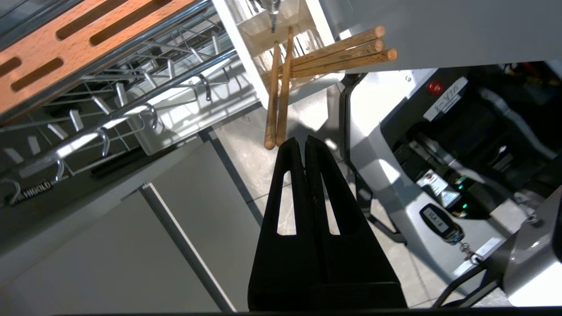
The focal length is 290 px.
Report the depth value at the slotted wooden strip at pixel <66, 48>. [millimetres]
Approximately 254 millimetres
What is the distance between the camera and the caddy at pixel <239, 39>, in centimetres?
Approximately 23.9 centimetres
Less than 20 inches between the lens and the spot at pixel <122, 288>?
Yes
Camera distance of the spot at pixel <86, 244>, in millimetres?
Approximately 336 millimetres
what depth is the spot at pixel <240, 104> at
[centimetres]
Approximately 70.0 centimetres
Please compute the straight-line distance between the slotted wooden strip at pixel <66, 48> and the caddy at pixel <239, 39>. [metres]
Approximately 0.156 metres
